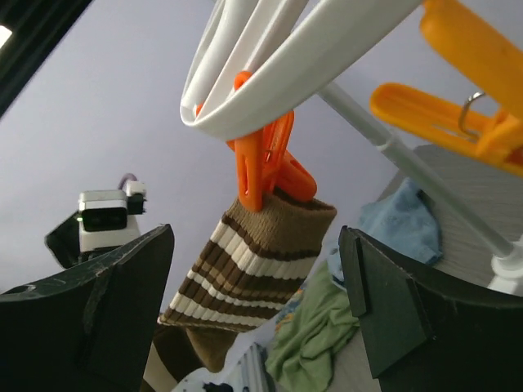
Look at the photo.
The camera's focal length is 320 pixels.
estimated depth of the sock at (258, 256)	18 cm
